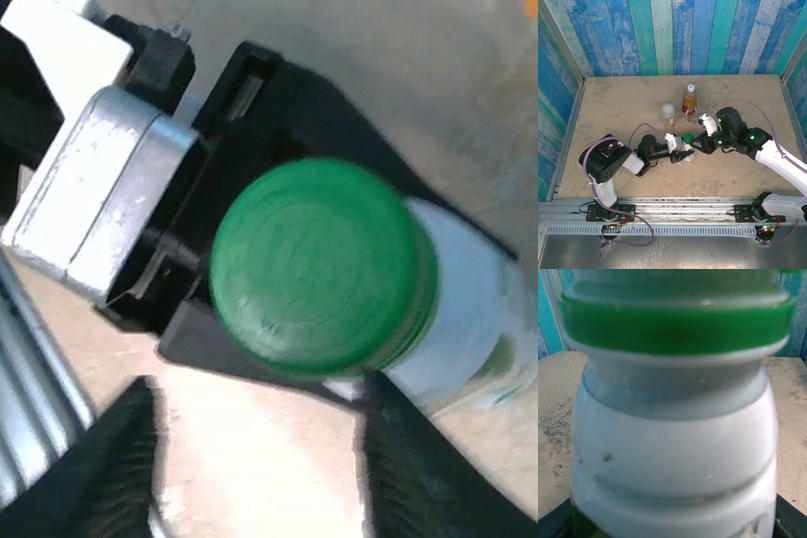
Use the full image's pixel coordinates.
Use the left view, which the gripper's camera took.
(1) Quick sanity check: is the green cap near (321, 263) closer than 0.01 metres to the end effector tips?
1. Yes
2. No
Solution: 2. No
